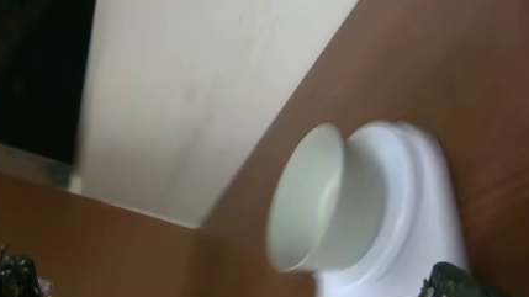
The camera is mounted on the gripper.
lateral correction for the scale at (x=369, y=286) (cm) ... right: 9.9
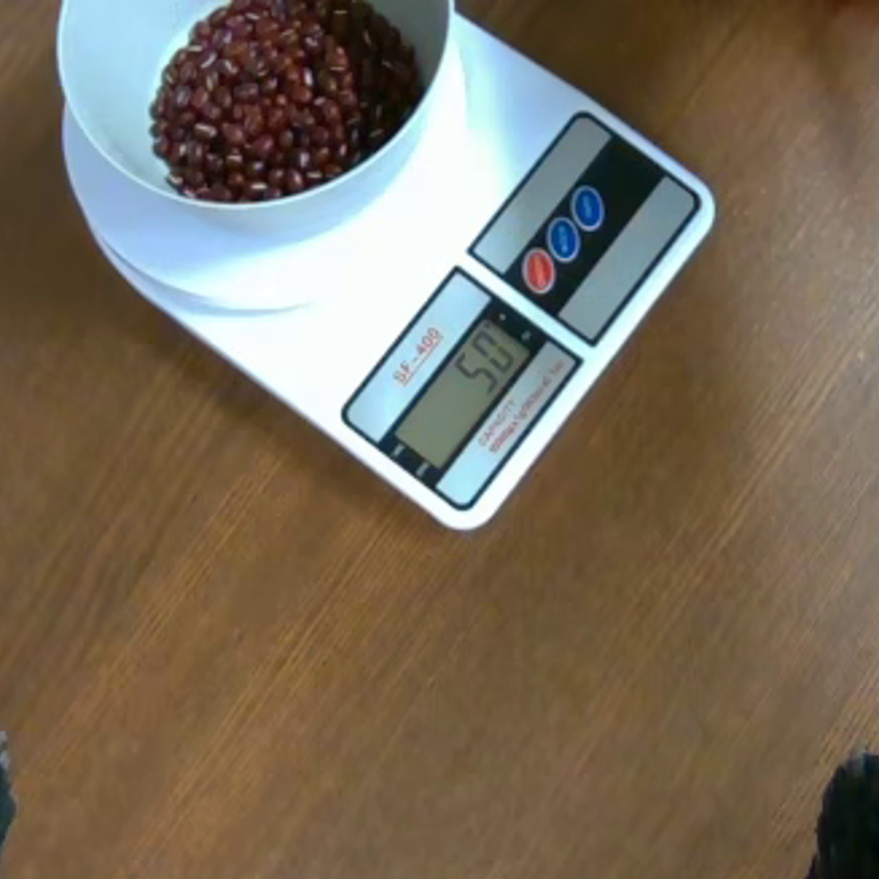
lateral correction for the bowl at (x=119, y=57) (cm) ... left: 10.1
